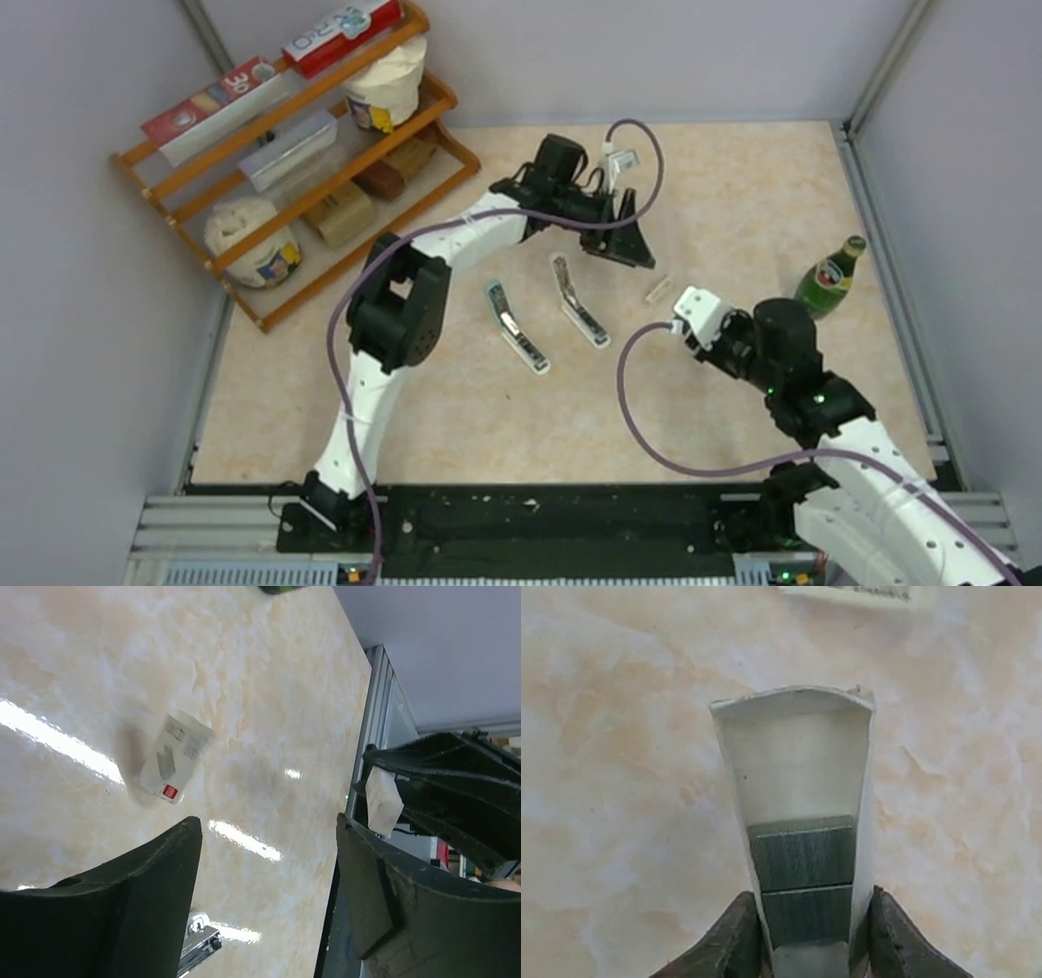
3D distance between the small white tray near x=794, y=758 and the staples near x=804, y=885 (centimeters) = 2.5
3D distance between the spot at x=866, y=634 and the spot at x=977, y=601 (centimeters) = 6.8
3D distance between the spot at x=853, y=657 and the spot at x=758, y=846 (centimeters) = 17.3
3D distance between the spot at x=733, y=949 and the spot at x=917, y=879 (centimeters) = 18.8
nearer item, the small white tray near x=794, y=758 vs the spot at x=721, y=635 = small white tray near x=794, y=758
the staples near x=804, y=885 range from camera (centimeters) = 12.1
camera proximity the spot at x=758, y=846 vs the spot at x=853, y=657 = spot at x=758, y=846
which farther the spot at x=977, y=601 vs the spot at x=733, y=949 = spot at x=977, y=601
